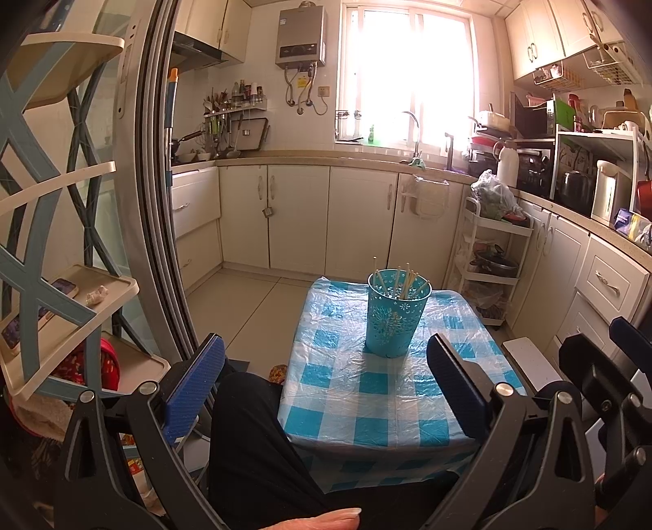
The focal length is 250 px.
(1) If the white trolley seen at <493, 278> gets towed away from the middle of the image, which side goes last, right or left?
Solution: left
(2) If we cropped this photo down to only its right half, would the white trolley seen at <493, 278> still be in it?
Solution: yes
